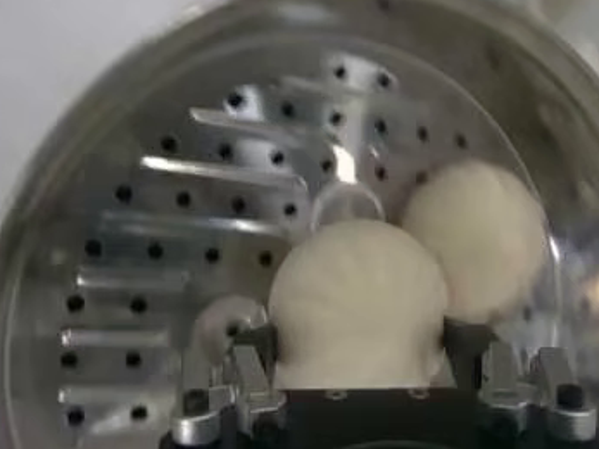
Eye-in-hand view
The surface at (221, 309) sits 26.1cm from the camera.
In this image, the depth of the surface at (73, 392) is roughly 24.1cm.
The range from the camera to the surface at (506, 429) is 14.8cm.
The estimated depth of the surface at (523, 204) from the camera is 27.5cm.
